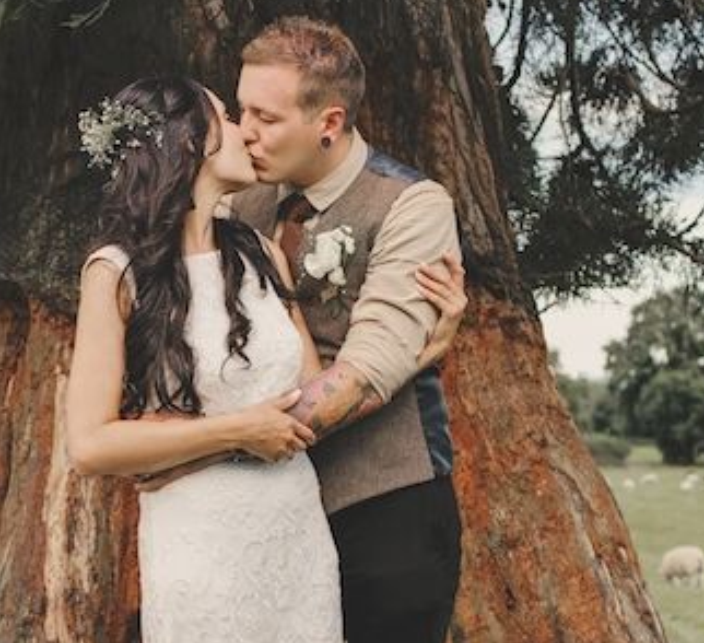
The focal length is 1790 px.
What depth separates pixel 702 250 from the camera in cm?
655

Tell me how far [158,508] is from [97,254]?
1.66 ft

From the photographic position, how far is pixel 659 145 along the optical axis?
6.70 metres

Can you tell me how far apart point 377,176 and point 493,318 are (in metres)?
1.31

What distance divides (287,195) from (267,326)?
1.34 feet

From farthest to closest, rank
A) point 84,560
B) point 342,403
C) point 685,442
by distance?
point 685,442
point 84,560
point 342,403

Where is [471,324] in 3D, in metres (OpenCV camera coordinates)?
(0.32, 0.01, 4.86)

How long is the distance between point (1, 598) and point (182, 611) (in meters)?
1.33

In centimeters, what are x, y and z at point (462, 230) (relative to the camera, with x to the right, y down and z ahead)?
(29, -24, 486)

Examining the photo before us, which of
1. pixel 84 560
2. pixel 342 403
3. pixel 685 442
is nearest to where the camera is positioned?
pixel 342 403

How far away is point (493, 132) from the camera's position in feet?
17.7

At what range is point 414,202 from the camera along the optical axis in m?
3.60

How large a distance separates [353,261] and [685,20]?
2.89m

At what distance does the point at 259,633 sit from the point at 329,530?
0.26 meters

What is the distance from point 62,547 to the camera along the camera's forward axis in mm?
4500

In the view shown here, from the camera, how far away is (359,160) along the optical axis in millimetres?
3685

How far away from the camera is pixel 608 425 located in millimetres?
36609

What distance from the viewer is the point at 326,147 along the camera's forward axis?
3591 millimetres

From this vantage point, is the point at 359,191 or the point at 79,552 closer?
the point at 359,191

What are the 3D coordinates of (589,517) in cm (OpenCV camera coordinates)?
(64, 53, 485)

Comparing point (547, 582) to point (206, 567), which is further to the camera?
point (547, 582)

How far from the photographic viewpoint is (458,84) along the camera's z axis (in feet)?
16.4

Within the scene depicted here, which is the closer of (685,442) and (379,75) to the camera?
(379,75)
